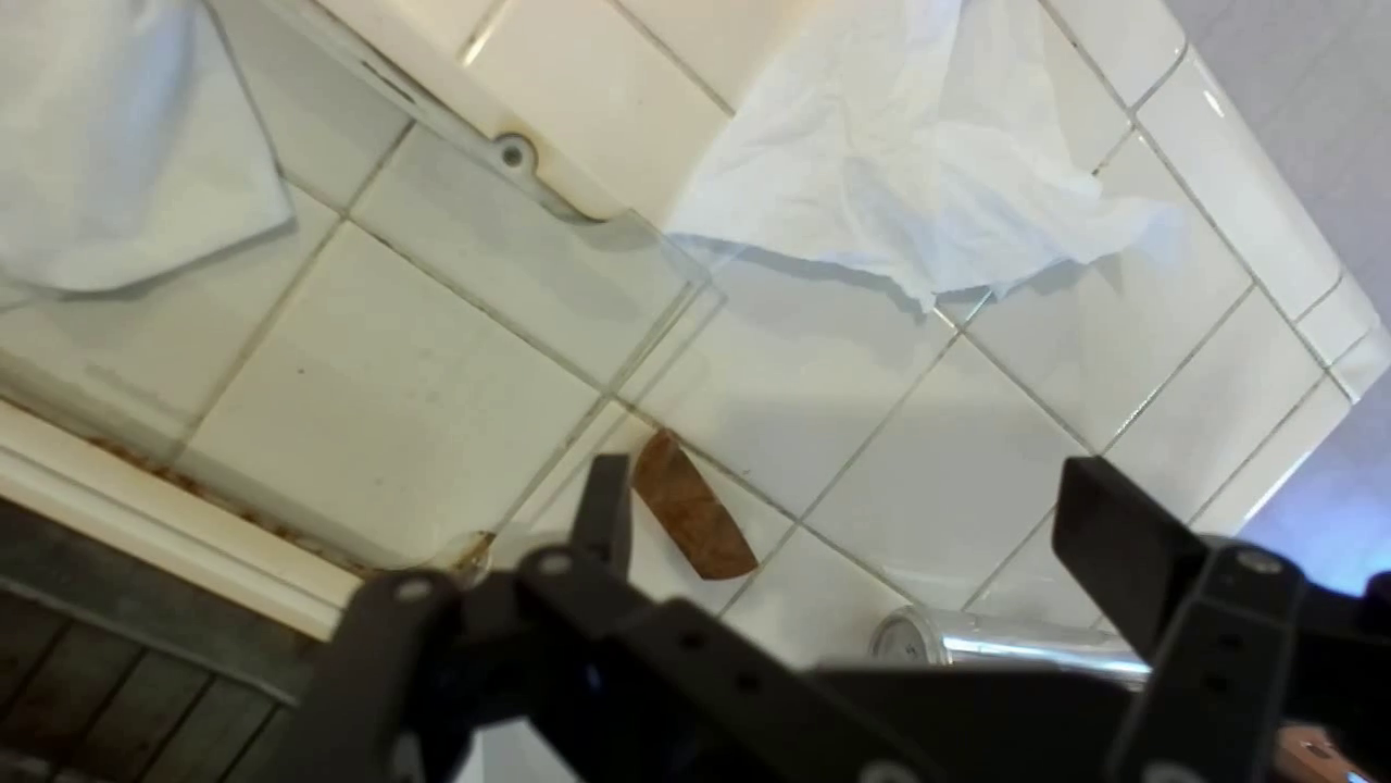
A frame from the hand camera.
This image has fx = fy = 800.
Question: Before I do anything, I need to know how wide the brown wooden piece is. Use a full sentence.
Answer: A gripper closing on the brown wooden piece needs an opening of about 2.5 centimetres.

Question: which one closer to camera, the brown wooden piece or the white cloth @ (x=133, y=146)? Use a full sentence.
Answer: Between the white cloth @ (x=133, y=146) and the brown wooden piece, the nearer to the camera turns out to be the white cloth.

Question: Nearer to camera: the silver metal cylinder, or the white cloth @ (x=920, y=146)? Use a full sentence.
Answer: In the depth comparison of the silver metal cylinder and the white cloth @ (x=920, y=146), the closer one is the white cloth.

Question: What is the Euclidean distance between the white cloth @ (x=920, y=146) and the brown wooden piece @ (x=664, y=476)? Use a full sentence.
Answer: The 3D distance between the white cloth @ (x=920, y=146) and the brown wooden piece @ (x=664, y=476) comes to 15.8 centimetres.

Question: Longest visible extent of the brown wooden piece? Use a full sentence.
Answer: The true length of the brown wooden piece, not its pixel size, is 6.8 centimetres.

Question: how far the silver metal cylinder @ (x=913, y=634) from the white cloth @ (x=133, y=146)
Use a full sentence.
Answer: The distance separating the silver metal cylinder @ (x=913, y=634) and the white cloth @ (x=133, y=146) is roughly 35.3 centimetres.

